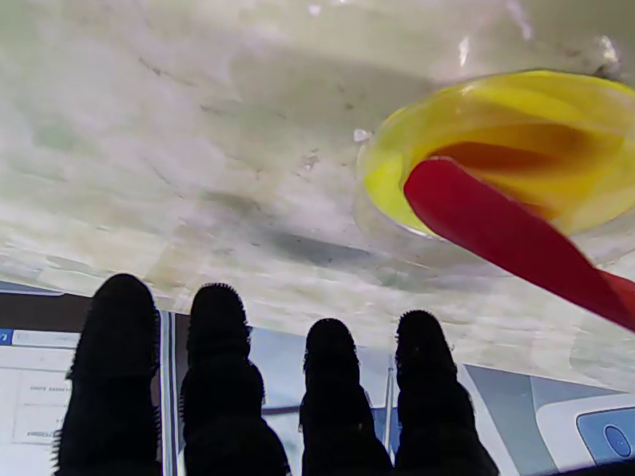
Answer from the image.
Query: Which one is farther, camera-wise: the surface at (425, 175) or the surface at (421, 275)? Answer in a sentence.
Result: Checking the surface at (425, 175) against the surface at (421, 275), the farther from the camera turns out to be the surface at (421, 275).
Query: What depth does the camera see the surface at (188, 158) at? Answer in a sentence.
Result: The distance between the camera and the surface at (188, 158) comes out to 14.4 cm.
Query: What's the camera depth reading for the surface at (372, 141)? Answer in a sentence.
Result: Relative to the camera, the surface at (372, 141) sits at a depth of 12.2 cm.
